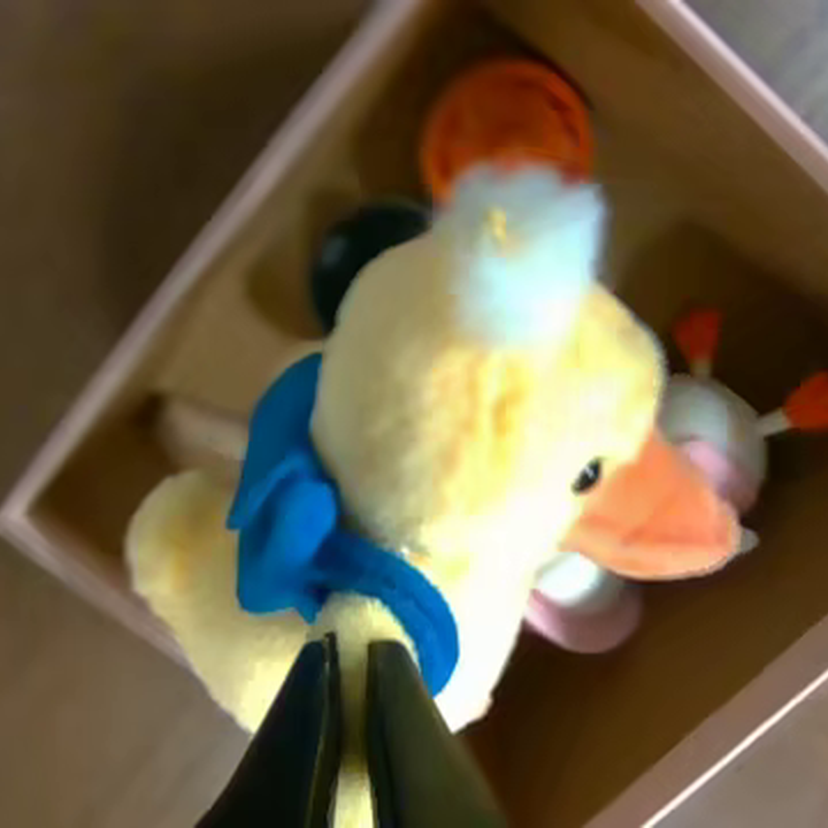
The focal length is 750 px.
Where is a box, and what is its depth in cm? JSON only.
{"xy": [658, 721], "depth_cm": 22.1}
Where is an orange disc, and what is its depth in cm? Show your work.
Pixel: (509, 113)
Opposite edges: (421, 139), (586, 110)
Size in the image = √((586 − 421)² + (139 − 110)²) = 168 px
Actual size ≈ 5.2 cm
Distance = focal length × actual size ÷ size in the image = 750 × 5.2 ÷ 168 = 23.2 cm
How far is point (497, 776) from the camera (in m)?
0.264
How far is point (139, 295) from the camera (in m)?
0.272
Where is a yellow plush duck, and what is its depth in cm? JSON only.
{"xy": [442, 428], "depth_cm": 9.8}
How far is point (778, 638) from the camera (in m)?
0.206
